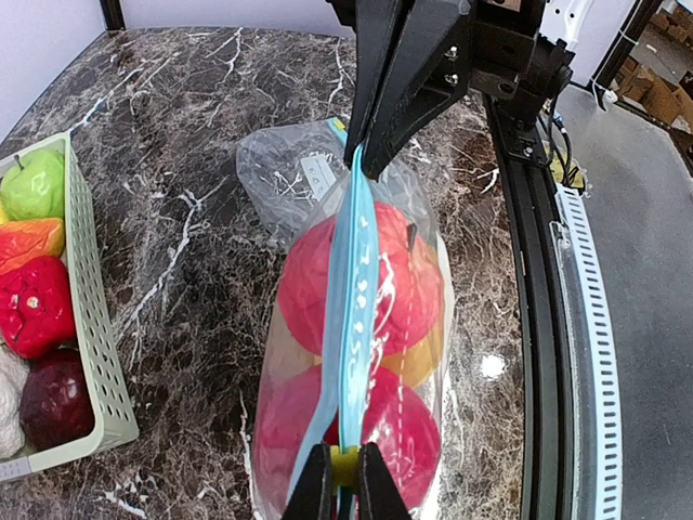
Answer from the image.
**Question:** Give the depth of the point at [381, 380] relative to the camera.
**Answer:** It's roughly 0.114m from the lens.

**Question:** Distance from the point at [360, 212] to the point at [628, 88]?
**Answer:** Approximately 3.415m.

**Question:** Tell me the distance from the viewpoint to the point at [534, 276].
**Answer:** The depth is 0.350m.

**Question:** How far is it from the point at [534, 276] over to the point at [381, 380]?
**Answer:** That's roughly 0.304m.

